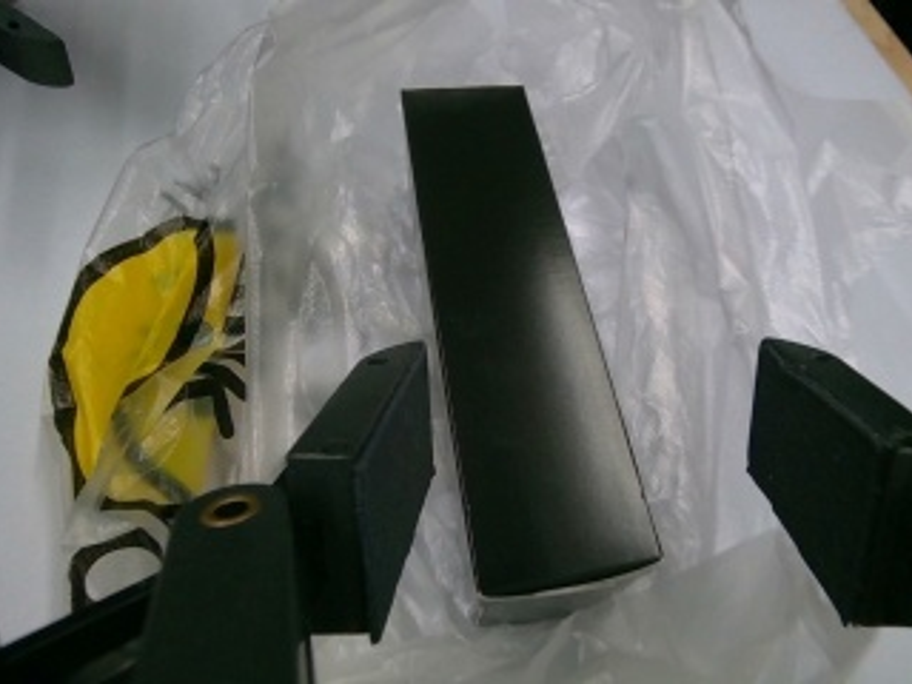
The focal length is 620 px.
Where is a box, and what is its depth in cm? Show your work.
Location: (522, 343)
Endpoints: (441, 360), (595, 329)
Size in pixels = √((595 - 441)² + (360 - 329)²) = 157 px
True size ≈ 4.8 cm
Depth = focal length × true size / size in pixels = 620 × 4.8 / 157 = 19.0 cm
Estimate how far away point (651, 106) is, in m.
0.294
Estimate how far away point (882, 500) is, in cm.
6.9
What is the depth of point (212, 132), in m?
0.251
